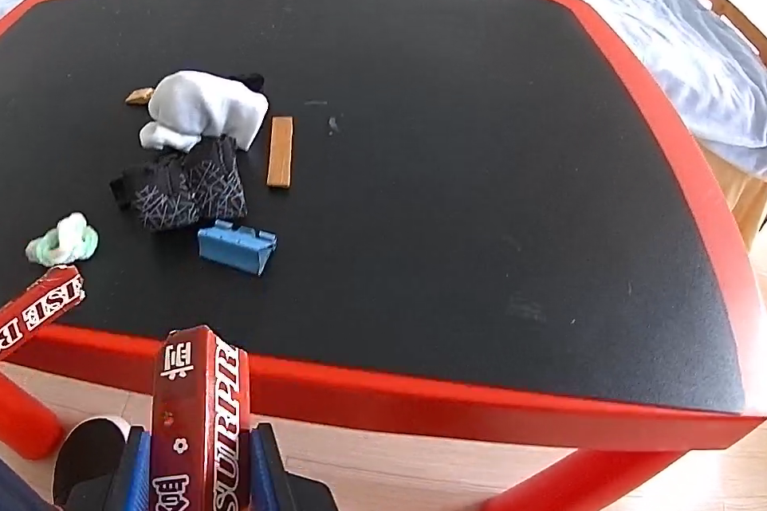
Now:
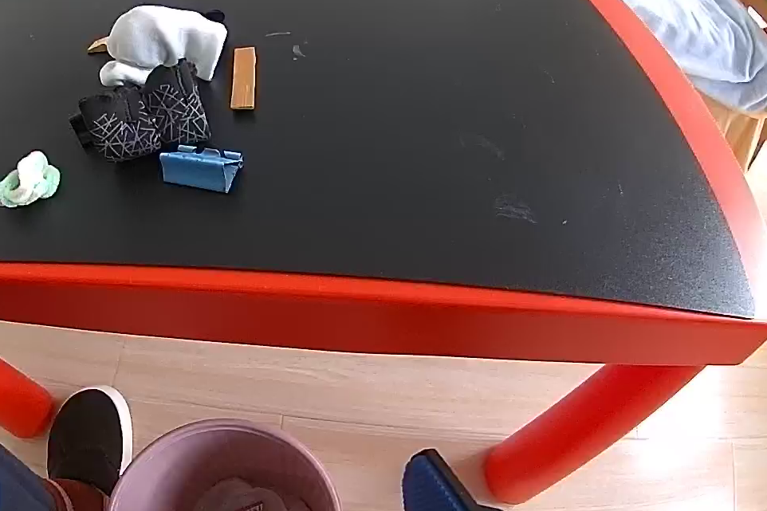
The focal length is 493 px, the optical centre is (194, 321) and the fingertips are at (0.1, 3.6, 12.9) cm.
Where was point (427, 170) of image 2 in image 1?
[449, 265]
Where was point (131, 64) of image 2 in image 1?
[172, 129]
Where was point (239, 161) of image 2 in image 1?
[273, 244]
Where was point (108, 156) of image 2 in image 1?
[147, 226]
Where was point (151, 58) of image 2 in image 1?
[192, 126]
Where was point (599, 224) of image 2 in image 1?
[607, 323]
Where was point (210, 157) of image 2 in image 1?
[246, 238]
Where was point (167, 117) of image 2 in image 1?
[207, 194]
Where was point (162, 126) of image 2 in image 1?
[201, 202]
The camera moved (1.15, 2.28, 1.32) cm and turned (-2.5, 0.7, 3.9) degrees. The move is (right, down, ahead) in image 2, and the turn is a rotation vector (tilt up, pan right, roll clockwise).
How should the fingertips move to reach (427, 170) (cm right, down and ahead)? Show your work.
Match in image 1: (449, 265)
Lens distortion: too large to triangulate
Estimated depth ≈ 19.1 cm
Right of the camera ≈ 10.2 cm
Down from the camera ≈ -6.6 cm
From the fingertips = (right, down, depth) - fingertips = (10.2, -6.6, 19.1) - (0.1, 3.6, 12.9) = (10.1, -10.2, 6.2) cm
Is that point where the fingertips would close? no
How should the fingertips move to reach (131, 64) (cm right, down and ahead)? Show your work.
Match in image 1: (172, 129)
Lens distortion: too large to triangulate
Estimated depth ≈ 23.9 cm
Right of the camera ≈ -3.4 cm
Down from the camera ≈ -13.9 cm
From the fingertips = (right, down, depth) - fingertips = (-3.4, -13.9, 23.9) - (0.1, 3.6, 12.9) = (-3.5, -17.5, 11.0) cm
Is that point where the fingertips would close? no
